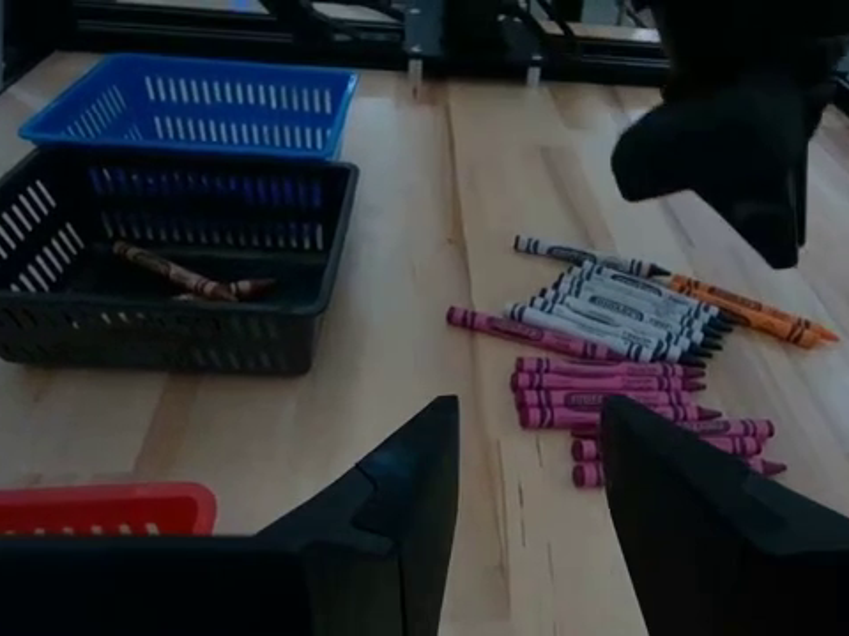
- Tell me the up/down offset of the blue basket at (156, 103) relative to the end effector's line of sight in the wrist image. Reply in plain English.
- Shift 5.8 cm up to line up.
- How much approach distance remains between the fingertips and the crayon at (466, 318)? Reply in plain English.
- 17.2 cm.
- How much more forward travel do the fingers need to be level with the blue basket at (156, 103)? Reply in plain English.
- Roughly 29.7 cm ahead of the tips.
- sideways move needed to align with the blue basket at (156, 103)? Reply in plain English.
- It comes to 21.6 cm to the left.
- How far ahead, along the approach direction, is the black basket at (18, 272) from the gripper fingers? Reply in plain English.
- Around 14.7 cm forward.
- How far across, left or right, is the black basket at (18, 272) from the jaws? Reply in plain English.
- 21.2 cm to the left, more or less.
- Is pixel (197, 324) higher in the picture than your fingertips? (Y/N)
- Y.
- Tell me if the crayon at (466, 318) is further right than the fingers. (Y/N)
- N.
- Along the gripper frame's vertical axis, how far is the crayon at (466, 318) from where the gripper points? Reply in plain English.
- Shift 4.4 cm down.
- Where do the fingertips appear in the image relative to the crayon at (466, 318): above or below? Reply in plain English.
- In the image, the fingertips are below the crayon at (466, 318).
